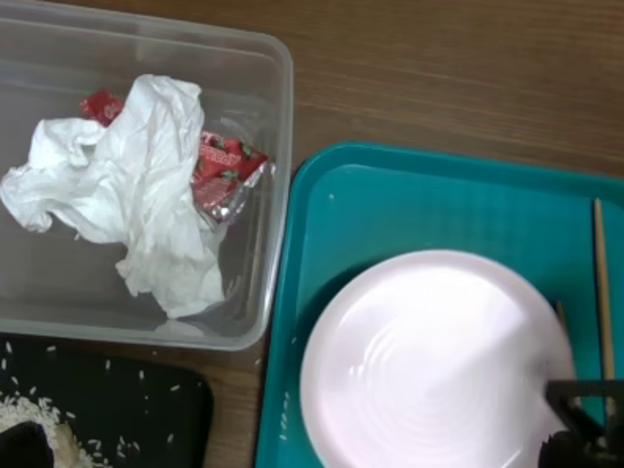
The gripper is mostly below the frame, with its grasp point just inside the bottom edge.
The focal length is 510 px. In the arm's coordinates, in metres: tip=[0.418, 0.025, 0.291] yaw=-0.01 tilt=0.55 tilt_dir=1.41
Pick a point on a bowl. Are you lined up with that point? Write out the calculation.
Bowl: at (438, 345)
Spot straight below the gripper: (260, 347)
Error right in the picture ~ 0.131 m
Error up in the picture ~ 0.003 m
Picture right, in the arm's axes = (cos(yaw), sin(yaw)) = (cos(-0.01), sin(-0.01)) = (1.000, -0.010)
Picture up, in the arm's axes = (-sin(yaw), cos(yaw)) = (0.010, 1.000)
Move = error right * picture right + error up * picture up = 0.131 * (1.000, -0.010) + 0.003 * (0.010, 1.000) = (0.131, 0.002) m
Target = tip + move = (0.418, 0.025) + (0.131, 0.002) = (0.549, 0.027) m
Distance to move = sqrt(0.131**2 + 0.002**2) = 0.131 m
Lined up (within 0.02 m)? 0.131 >= 0.02, so no
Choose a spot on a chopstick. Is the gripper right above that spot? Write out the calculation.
Chopstick: at (599, 215)
Spot straight below the gripper: (260, 347)
Error right in the picture ~ 0.273 m
Error up in the picture ~ 0.108 m
Picture right, in the arm's axes = (cos(yaw), sin(yaw)) = (cos(-0.01), sin(-0.01)) = (1.000, -0.010)
Picture up, in the arm's axes = (-sin(yaw), cos(yaw)) = (0.010, 1.000)
Move = error right * picture right + error up * picture up = 0.273 * (1.000, -0.010) + 0.108 * (0.010, 1.000) = (0.274, 0.105) m
Target = tip + move = (0.418, 0.025) + (0.274, 0.105) = (0.692, 0.130) m
Distance to move = sqrt(0.274**2 + 0.105**2) = 0.293 m
Lined up (within 0.02 m)? 0.293 >= 0.02, so no
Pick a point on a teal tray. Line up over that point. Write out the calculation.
Teal tray: at (385, 200)
Spot straight below the gripper: (260, 347)
Error right in the picture ~ 0.096 m
Error up in the picture ~ 0.115 m
Picture right, in the arm's axes = (cos(yaw), sin(yaw)) = (cos(-0.01), sin(-0.01)) = (1.000, -0.010)
Picture up, in the arm's axes = (-sin(yaw), cos(yaw)) = (0.010, 1.000)
Move = error right * picture right + error up * picture up = 0.096 * (1.000, -0.010) + 0.115 * (0.010, 1.000) = (0.097, 0.114) m
Target = tip + move = (0.418, 0.025) + (0.097, 0.114) = (0.515, 0.139) m
Distance to move = sqrt(0.097**2 + 0.114**2) = 0.150 m
Lined up already (within 0.02 m)? 0.150 >= 0.02, so no
